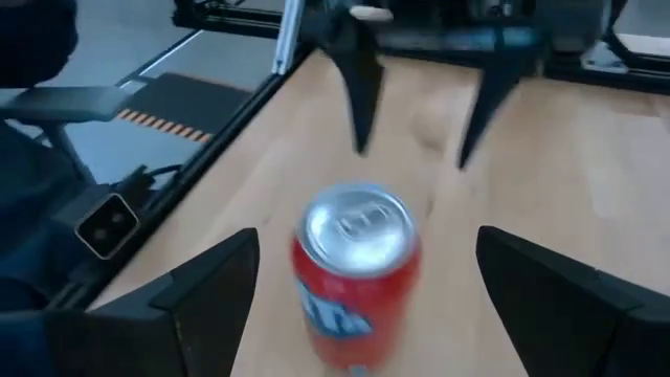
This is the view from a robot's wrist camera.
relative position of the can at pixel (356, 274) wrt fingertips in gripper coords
0 mm to the left, 29 mm down and 26 mm forward to get there.
